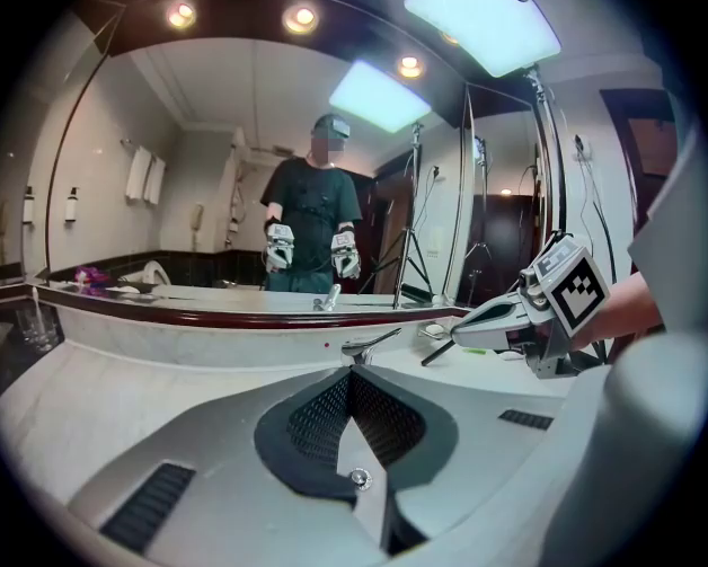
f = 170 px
Between the surface at (233, 226) and the surface at (353, 409), the lens is nearest to the surface at (353, 409).
Taking depth into account, the surface at (220, 158) and the surface at (398, 364) are 81.8 inches apart.
The surface at (220, 158) sits 43.5 inches from the camera.
In this photo, of the surface at (215, 201) and the surface at (312, 384), the one closer to the camera is the surface at (312, 384).
Measured from the camera, the surface at (401, 135) sits behind the surface at (398, 364) by 33.5 inches.
Straight-line distance, the surface at (215, 201) to the surface at (312, 384): 73.6 inches.
